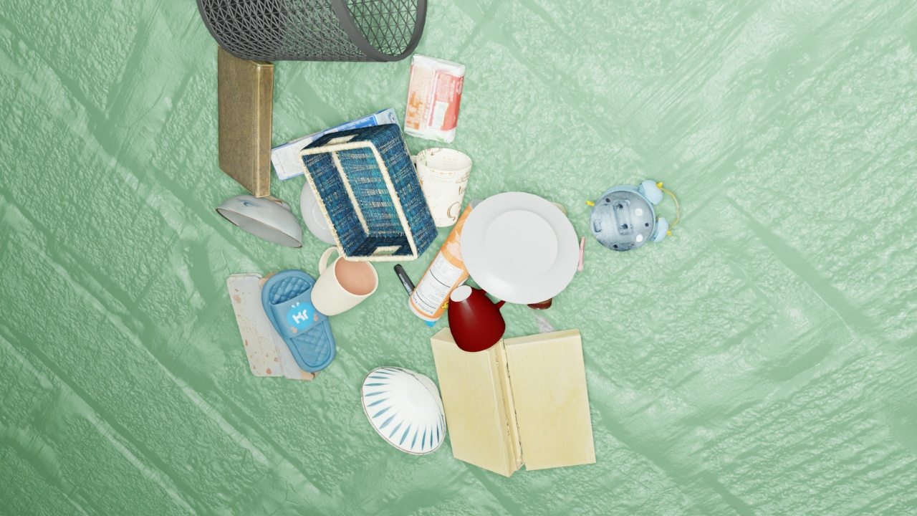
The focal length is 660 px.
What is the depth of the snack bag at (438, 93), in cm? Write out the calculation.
Opposite edges: (439, 59), (426, 139)
True size ≈ 11.8 cm
Apparent size = √((439 - 426)² + (139 - 59)²) = 81 px
Depth = focal length · true size / apparent size = 660 · 11.8 / 81 = 96.1 cm
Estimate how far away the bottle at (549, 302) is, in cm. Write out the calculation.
Opposite edges: (563, 205), (538, 310)
True size ≈ 16.2 cm
Apparent size = √((563 - 538)² + (310 - 205)²) = 108 px
Depth = focal length · true size / apparent size = 660 · 16.2 / 108 = 99.0 cm
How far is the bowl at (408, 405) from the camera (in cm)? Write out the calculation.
Opposite edges: (405, 368), (405, 452)
True size ≈ 14.9 cm
Apparent size = 452 - 368 = 84 px
Depth = focal length · true size / apparent size = 660 · 14.9 / 84 = 117.1 cm
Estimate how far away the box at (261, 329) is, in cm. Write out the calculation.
Opposite edges: (242, 274), (288, 378)
True size ≈ 21.6 cm
Apparent size = √((288 - 242)² + (378 - 274)²) = 114 px
Depth = focal length · true size / apparent size = 660 · 21.6 / 114 = 125.1 cm
